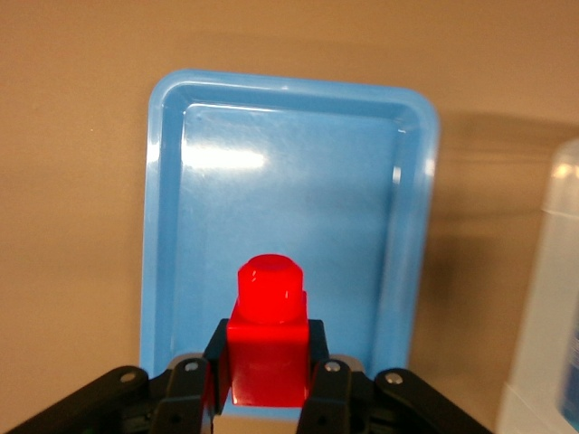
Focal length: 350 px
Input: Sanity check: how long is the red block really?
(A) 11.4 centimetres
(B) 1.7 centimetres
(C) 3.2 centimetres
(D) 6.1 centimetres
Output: (D)
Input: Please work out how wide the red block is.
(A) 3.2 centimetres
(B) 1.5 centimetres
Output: (A)
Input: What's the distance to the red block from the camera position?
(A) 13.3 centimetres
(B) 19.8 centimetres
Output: (A)
